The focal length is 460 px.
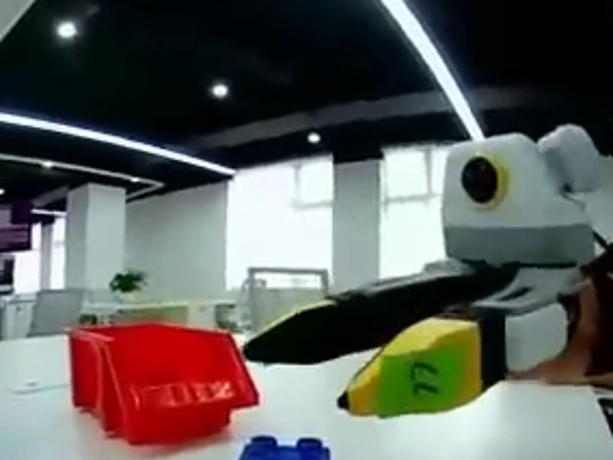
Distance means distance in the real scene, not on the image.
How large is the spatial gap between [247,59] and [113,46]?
1073 millimetres

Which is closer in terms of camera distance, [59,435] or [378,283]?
[378,283]

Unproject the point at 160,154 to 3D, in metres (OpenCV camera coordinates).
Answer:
(-1.557, -0.883, 4.811)

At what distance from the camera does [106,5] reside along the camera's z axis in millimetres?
2599

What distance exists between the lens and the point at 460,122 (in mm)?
4180

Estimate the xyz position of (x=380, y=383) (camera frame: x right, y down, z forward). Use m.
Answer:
(0.022, 0.043, 0.125)

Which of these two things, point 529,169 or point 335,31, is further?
point 335,31

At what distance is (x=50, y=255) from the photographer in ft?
17.91

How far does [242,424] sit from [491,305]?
0.905 ft

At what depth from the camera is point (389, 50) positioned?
3495 millimetres

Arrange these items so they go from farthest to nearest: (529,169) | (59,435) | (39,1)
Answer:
1. (39,1)
2. (59,435)
3. (529,169)

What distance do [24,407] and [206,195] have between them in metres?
5.35

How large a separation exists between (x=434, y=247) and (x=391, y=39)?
2175 mm

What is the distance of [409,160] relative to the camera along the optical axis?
4.95 meters

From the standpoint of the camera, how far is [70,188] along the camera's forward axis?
555.5 cm

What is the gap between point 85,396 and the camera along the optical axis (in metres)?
0.36

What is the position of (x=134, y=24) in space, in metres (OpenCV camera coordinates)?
(-1.151, -1.553, 2.902)

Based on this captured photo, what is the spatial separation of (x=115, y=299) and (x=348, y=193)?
9.042 ft

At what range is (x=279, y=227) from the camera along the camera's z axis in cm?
531.0

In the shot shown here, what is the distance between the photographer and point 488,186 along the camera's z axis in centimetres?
21.3

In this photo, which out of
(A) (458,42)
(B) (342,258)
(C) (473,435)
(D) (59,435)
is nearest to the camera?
(D) (59,435)

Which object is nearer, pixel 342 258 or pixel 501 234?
pixel 501 234

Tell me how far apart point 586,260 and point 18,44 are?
11.998 ft
